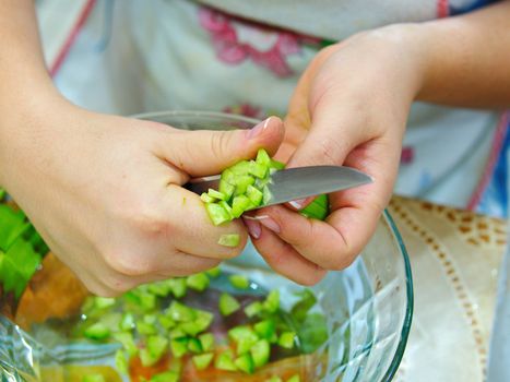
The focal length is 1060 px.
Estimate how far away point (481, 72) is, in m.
0.740
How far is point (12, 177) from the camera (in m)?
0.625
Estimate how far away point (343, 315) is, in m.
0.685
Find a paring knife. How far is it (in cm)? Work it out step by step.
Position in the image: (297, 181)
Edges: (188, 188), (371, 179)
Size in pixels = √((371 - 188)² + (188 - 179)²) = 183 px
Real size ≈ 9.5 cm
Depth = focal length × real size / size in pixels = 1060 × 9.5 / 183 = 55.0 cm
